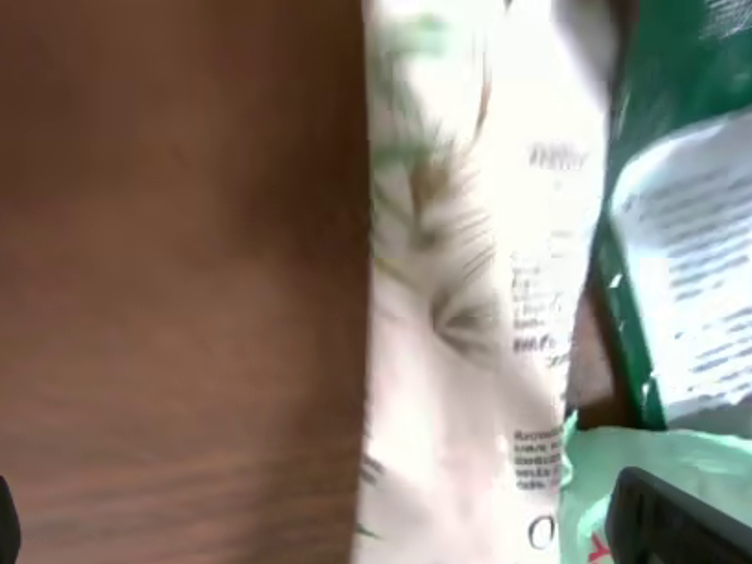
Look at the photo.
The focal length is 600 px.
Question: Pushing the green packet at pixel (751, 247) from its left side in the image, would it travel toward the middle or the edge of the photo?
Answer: the edge

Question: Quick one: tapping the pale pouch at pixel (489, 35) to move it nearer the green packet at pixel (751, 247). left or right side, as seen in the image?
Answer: left

